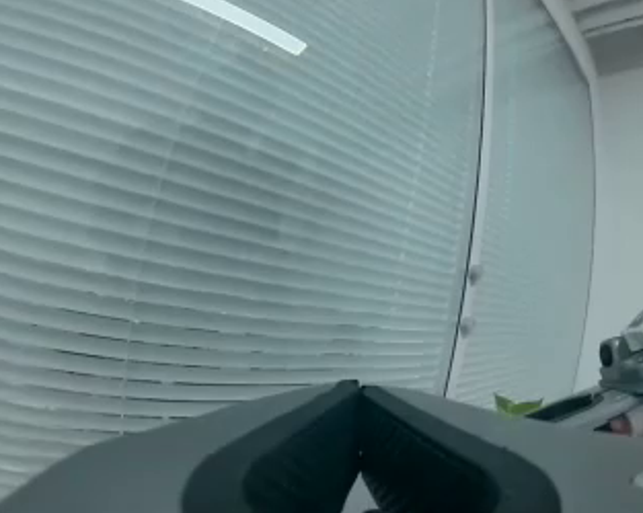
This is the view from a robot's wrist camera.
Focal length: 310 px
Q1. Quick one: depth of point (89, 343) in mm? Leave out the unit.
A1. 291

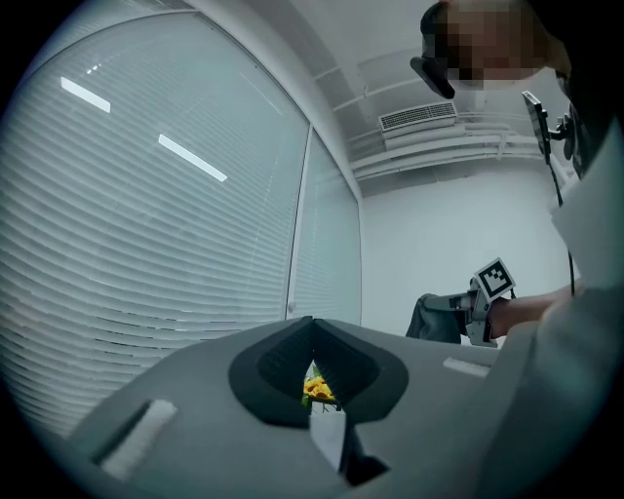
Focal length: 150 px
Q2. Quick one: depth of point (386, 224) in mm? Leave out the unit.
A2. 1792

